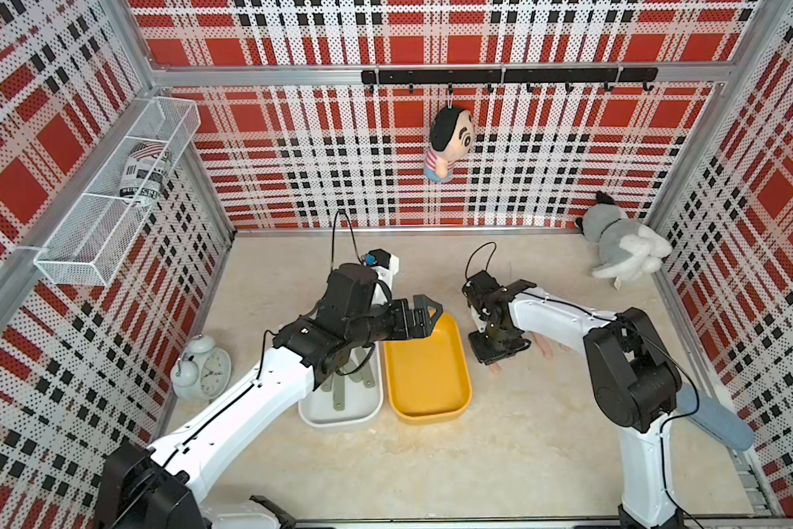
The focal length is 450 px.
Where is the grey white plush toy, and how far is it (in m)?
(629, 249), 1.041 m
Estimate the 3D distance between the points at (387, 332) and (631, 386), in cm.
34.5
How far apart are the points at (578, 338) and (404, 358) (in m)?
0.457
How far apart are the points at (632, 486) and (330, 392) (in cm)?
58.0
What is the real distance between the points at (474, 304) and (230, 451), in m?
0.505
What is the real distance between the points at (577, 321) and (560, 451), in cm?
38.2
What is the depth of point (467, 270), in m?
0.846
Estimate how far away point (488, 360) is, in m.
0.886
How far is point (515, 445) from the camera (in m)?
0.867
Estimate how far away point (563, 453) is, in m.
0.858
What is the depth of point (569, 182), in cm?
117.9
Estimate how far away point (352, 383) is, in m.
0.951
